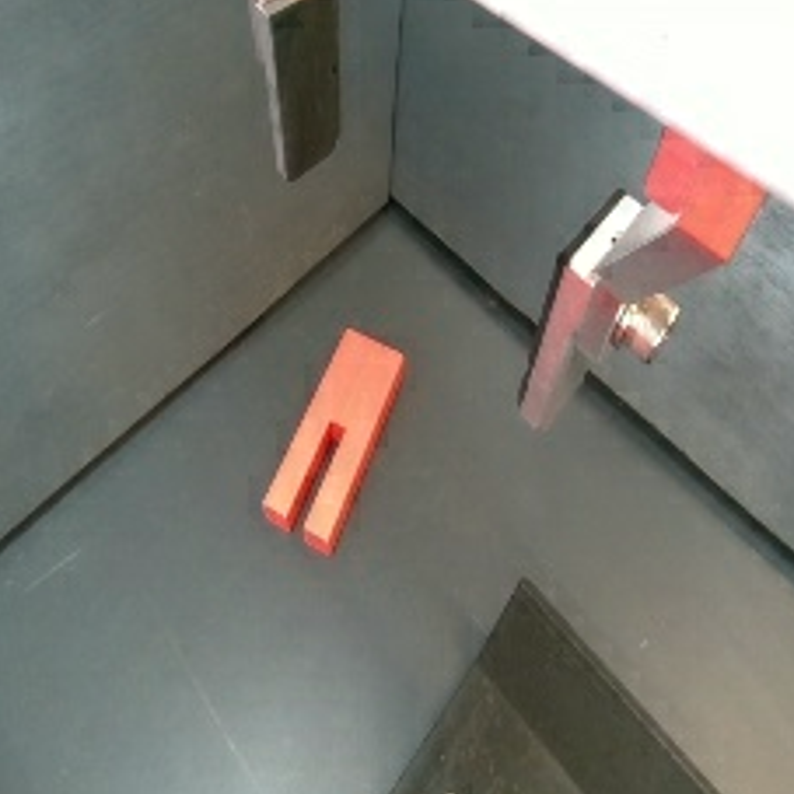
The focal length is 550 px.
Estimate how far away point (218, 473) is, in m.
0.32
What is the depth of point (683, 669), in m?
0.27
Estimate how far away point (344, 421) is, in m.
0.31
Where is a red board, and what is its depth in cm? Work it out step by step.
Pixel: (355, 397)
Edge pixels: (302, 425), (369, 455)
Size in the image = √((369 − 302)² + (455 − 425)²) = 73 px
True size ≈ 4.1 cm
Distance = focal length × true size / size in the image = 550 × 4.1 / 73 = 30.9 cm
